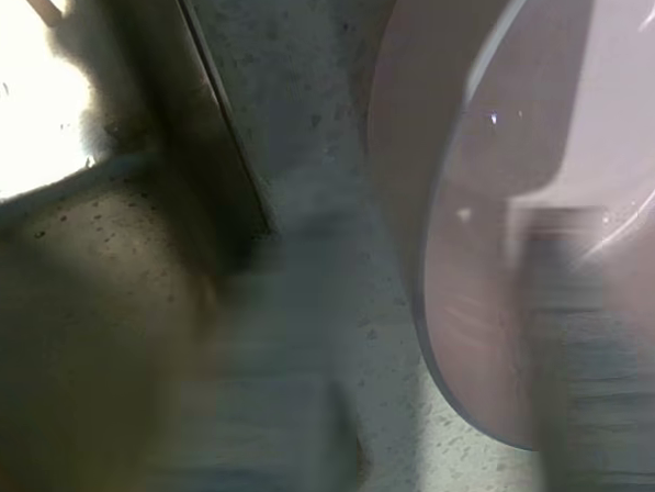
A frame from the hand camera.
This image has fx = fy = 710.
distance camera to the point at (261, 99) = 130 mm
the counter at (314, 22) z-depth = 123 mm
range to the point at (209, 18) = 119 mm
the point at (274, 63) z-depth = 126 mm
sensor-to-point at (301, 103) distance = 130 mm
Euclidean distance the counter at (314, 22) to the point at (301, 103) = 15 mm
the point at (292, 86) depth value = 128 mm
